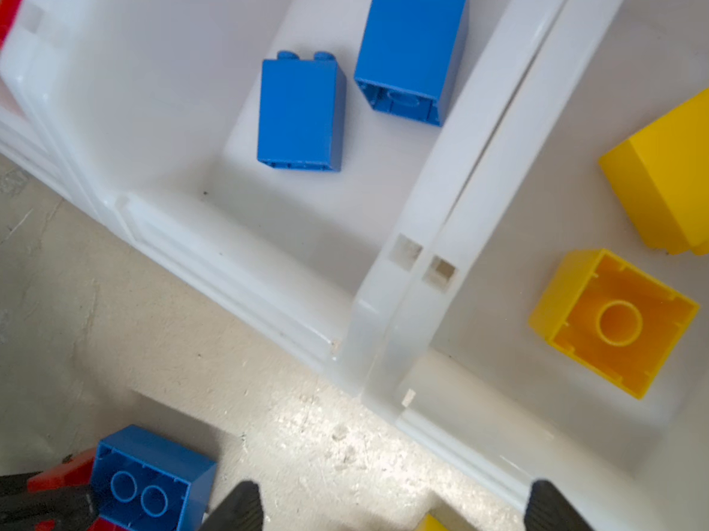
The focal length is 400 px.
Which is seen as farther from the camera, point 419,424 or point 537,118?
point 419,424

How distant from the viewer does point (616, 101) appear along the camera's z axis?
14.8 cm

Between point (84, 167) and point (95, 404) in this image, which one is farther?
point (95, 404)

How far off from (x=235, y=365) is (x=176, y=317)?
3.7cm

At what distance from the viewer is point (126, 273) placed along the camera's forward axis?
0.214m

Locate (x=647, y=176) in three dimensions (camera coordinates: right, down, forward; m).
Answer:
(0.094, -0.027, 0.121)

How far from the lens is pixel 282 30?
18.6 cm

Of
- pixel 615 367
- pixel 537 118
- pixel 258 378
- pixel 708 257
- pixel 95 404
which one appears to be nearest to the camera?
pixel 537 118

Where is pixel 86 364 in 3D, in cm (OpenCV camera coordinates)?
(-13.5, 4.8, 22.1)

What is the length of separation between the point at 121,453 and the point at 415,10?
0.207 metres

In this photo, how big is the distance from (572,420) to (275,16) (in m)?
0.202

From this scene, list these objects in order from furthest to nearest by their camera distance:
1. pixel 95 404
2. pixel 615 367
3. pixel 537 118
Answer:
pixel 95 404 → pixel 615 367 → pixel 537 118

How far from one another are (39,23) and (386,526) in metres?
0.209

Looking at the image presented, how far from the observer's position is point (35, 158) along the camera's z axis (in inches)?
6.91

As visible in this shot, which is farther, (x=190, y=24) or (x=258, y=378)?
(x=258, y=378)

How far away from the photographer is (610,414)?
0.499 ft

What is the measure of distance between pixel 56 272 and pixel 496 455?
0.227 metres

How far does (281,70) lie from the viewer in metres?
0.168

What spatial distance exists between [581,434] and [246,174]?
0.587ft

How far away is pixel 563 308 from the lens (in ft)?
0.396

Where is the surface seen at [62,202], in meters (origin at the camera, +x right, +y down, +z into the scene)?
(-0.146, -0.030, 0.223)

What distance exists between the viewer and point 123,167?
15.3cm

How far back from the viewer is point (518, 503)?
13.3 cm
